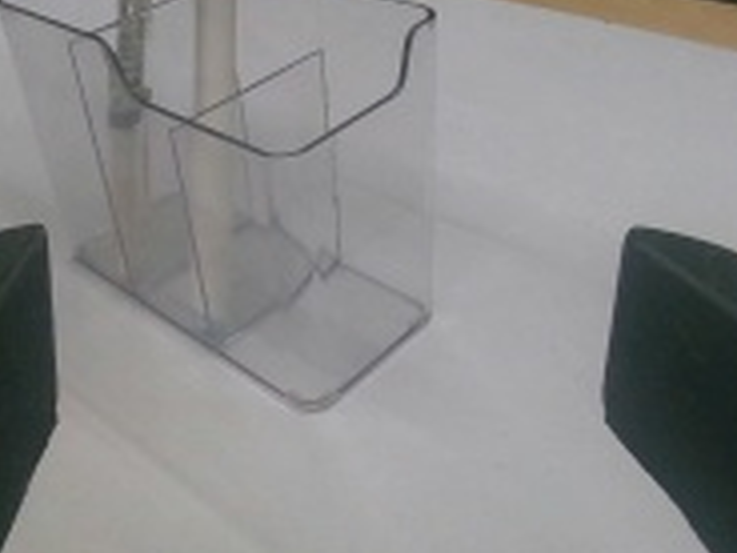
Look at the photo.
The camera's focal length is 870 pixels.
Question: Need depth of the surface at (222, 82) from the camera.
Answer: 27 cm

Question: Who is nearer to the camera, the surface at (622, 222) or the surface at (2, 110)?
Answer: the surface at (622, 222)

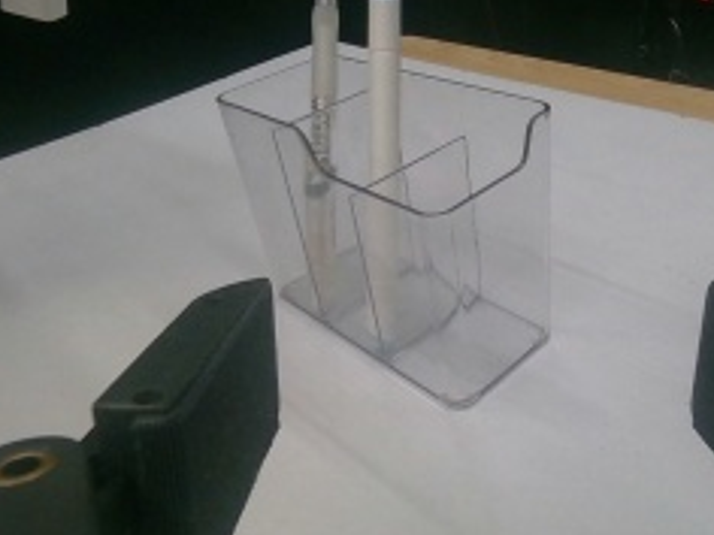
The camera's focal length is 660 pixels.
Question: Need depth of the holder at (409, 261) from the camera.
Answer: 22 cm

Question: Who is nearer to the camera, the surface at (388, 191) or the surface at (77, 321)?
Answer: the surface at (388, 191)

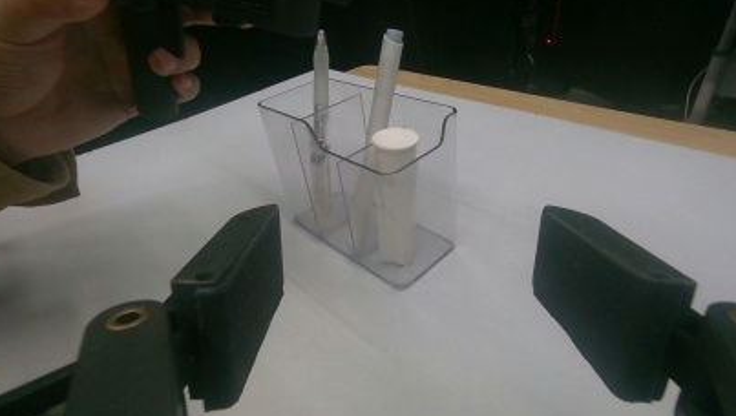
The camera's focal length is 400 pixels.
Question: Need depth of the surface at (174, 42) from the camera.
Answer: 22 cm

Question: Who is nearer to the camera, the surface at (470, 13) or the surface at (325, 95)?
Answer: the surface at (325, 95)

